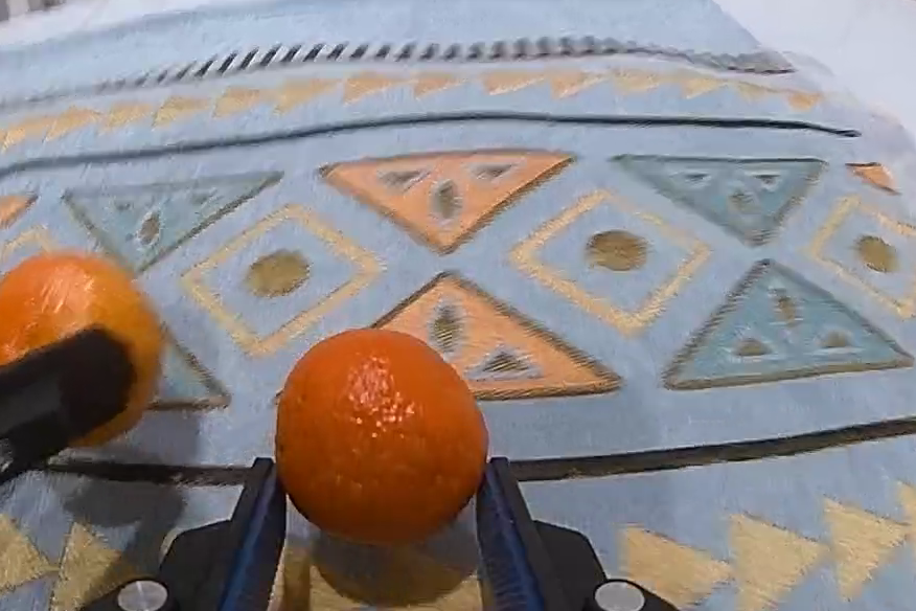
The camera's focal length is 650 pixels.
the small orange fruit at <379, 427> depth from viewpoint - 108mm
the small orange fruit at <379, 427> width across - 38mm
